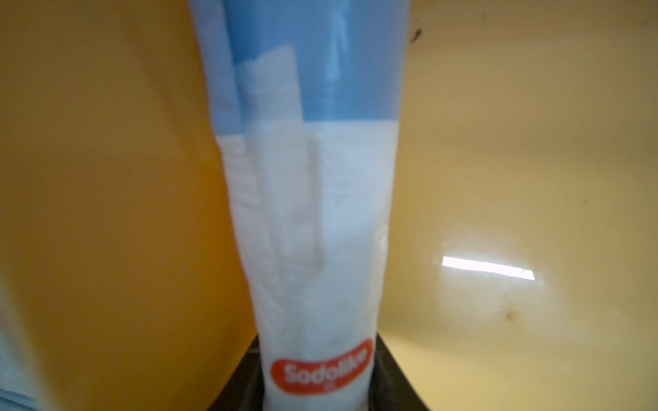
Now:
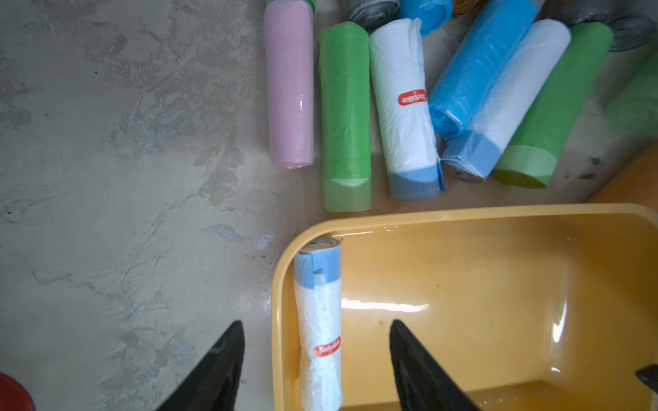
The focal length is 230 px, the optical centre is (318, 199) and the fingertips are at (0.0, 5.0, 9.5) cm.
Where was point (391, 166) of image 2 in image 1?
out of view
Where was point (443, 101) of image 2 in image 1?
out of view
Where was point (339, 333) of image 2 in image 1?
[370, 324]
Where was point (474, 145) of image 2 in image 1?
out of view
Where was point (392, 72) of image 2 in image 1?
out of view
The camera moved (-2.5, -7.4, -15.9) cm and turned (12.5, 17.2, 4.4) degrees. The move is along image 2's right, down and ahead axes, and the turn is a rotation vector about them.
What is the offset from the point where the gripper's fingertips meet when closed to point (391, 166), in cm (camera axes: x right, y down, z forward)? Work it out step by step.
In image 1: out of view, so can't triangulate
Depth ≈ 21.9 cm
Right of the camera ≈ 7.0 cm
Down from the camera ≈ -2.9 cm
From the fingertips = (right, down, depth) − fingertips = (7.0, -2.9, 21.9) − (0.0, 5.0, 9.5) = (7.0, -7.9, 12.4) cm
Between the fingers? no
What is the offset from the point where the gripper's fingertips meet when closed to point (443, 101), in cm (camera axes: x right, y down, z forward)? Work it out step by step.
In image 1: out of view, so can't triangulate
Depth ≈ 20.7 cm
Right of the camera ≈ 11.4 cm
Down from the camera ≈ -8.2 cm
From the fingertips = (right, down, depth) − fingertips = (11.4, -8.2, 20.7) − (0.0, 5.0, 9.5) = (11.4, -13.2, 11.2) cm
Between the fingers? no
